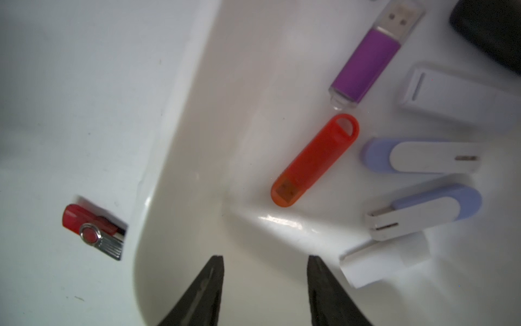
**Question:** Compute the distance along the gripper's forward axis from the finger tips to the purple usb flash drive at (384,38).
**Answer:** 4.5 centimetres

**Question:** In the picture from the camera on the wrist, what's the up/down difference between the red swivel drive at (337,135) and the gripper's direction line?
**Answer:** up 5.4 centimetres

**Question:** With depth held fixed, what translation aligns the gripper with the purple usb flash drive at (384,38)?
**Answer:** right 6.1 centimetres, up 9.9 centimetres

**Question:** how far till the fingertips are even with the red swivel drive at (337,135)
**Answer:** 3.7 centimetres

**Question:** What is the lateral distance, with direction, from the gripper tips to the red swivel drive at (337,135)?
**Answer:** right 4.3 centimetres

